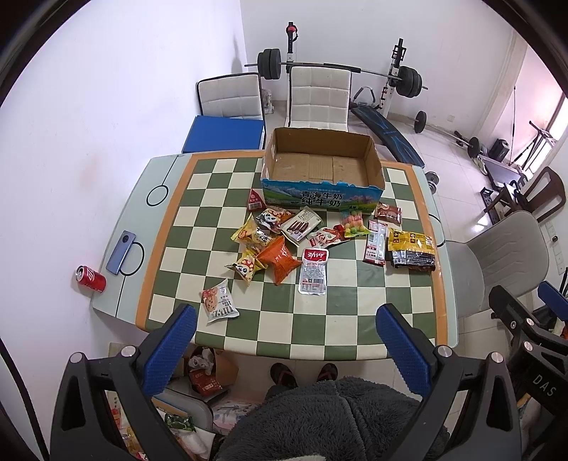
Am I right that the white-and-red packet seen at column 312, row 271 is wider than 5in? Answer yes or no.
No
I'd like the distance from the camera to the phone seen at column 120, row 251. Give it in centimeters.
About 56.6cm from the camera.
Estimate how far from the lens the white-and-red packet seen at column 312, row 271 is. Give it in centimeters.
It's 53.9cm away.
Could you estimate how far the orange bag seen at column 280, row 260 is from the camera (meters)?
0.510m or so.
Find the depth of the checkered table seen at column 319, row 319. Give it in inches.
Estimated at 19.2in.
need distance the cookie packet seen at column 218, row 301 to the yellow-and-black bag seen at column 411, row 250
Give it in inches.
Approximately 20.3in.
